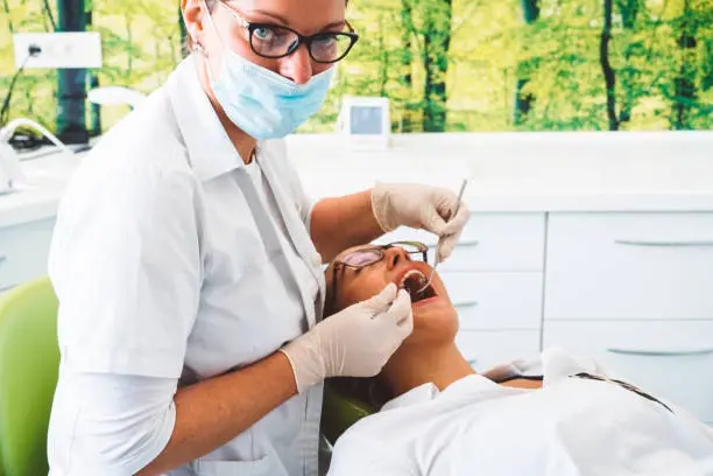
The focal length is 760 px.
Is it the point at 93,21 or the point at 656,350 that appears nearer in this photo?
the point at 656,350

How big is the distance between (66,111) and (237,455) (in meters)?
1.88

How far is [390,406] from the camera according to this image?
54.4 inches

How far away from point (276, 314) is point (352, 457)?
0.26m

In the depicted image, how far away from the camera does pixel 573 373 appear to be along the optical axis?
1388 millimetres

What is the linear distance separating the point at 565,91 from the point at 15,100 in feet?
6.29

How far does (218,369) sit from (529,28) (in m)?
1.95

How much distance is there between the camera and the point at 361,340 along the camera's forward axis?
1.24 meters

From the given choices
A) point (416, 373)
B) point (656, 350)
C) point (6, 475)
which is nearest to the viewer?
point (6, 475)

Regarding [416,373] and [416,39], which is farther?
[416,39]

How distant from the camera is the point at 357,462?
1.19 metres

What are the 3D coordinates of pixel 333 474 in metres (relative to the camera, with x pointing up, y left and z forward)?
(-0.37, 0.04, 1.19)

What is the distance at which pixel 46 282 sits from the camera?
1.23m

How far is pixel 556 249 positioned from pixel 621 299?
0.25m

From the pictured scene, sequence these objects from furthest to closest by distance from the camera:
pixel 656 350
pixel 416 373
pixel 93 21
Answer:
pixel 93 21 > pixel 656 350 > pixel 416 373

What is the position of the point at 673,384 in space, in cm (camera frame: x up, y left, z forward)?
(-43, -94, 225)

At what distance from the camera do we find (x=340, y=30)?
3.71 ft

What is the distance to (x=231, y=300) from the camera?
1.09m

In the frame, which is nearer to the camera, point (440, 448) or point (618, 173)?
point (440, 448)

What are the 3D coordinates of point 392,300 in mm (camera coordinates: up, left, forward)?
(-110, -63, 1345)

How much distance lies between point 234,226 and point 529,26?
186 centimetres

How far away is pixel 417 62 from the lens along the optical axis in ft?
8.79

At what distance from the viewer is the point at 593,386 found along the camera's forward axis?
4.25 feet
